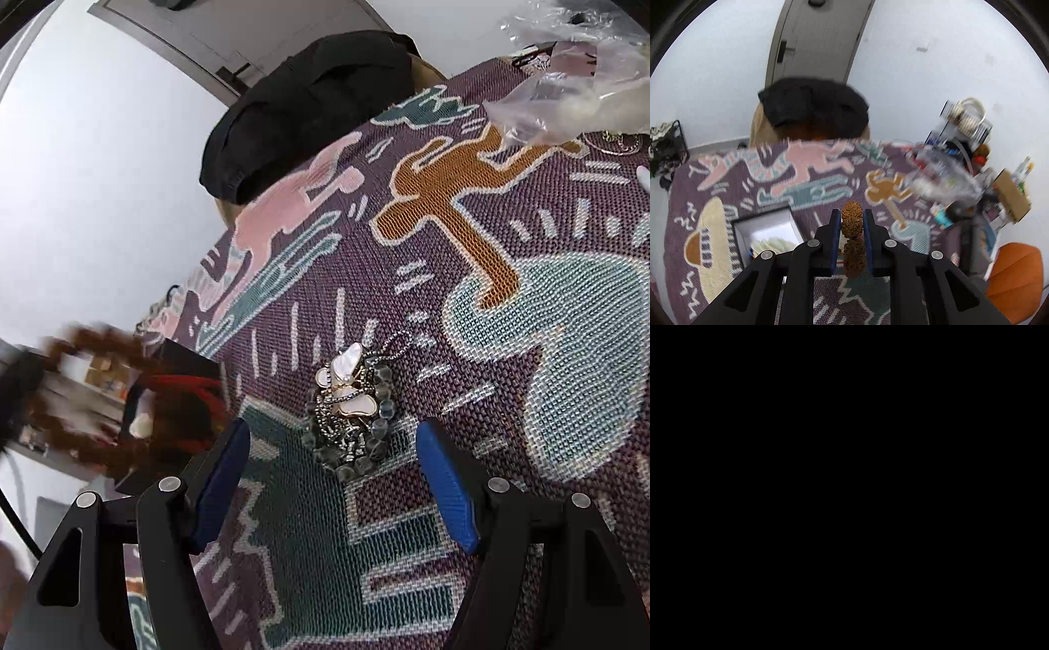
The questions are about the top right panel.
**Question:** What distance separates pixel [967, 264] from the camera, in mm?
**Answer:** Somewhere near 128 mm.

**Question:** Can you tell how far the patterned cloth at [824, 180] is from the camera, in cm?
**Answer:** Roughly 37.2 cm.

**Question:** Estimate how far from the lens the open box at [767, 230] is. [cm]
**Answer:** About 23.3 cm from the camera.

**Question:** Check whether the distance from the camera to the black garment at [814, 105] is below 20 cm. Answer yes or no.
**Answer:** No

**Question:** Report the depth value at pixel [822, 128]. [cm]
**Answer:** 59.7 cm, roughly.

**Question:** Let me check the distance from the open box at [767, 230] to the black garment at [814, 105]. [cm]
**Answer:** Estimated: 48.8 cm.

